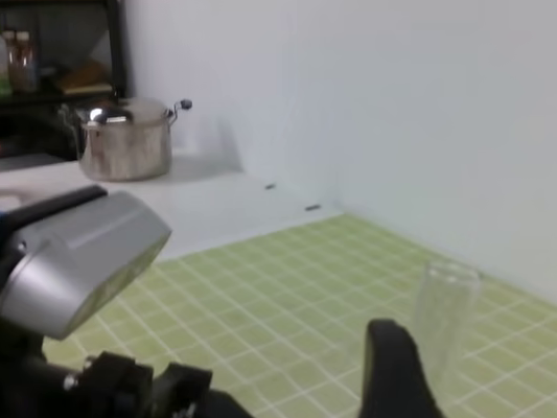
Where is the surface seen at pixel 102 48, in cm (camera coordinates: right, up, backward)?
(-51.3, 46.8, -187.6)

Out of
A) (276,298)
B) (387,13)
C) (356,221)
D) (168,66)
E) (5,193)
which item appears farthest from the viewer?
(168,66)

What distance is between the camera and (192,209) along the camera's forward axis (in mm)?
1165

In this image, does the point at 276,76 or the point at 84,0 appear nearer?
the point at 276,76

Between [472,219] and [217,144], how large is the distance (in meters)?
0.724

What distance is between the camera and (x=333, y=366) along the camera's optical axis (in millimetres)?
676

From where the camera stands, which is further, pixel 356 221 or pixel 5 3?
pixel 5 3

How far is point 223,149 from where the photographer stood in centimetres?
146.1

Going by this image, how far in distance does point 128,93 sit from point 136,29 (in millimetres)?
194

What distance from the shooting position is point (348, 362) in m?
0.683

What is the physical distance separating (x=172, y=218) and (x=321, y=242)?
28.3cm

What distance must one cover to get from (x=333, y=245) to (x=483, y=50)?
346 millimetres

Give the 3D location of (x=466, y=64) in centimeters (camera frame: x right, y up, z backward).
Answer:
(25.2, 19.4, -87.3)

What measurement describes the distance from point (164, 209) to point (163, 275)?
30.8cm

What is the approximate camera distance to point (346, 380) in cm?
65.1

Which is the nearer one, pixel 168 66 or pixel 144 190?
pixel 144 190

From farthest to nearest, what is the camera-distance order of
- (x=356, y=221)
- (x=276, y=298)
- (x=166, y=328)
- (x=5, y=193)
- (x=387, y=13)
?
(x=5, y=193)
(x=356, y=221)
(x=387, y=13)
(x=276, y=298)
(x=166, y=328)

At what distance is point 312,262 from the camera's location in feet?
3.021

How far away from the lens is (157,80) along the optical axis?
1.679m

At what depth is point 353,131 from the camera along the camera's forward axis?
42.62 inches

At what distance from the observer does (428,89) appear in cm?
93.3

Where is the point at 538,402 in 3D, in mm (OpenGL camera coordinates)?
(254, -190, -626)

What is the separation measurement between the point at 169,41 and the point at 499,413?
1.242m
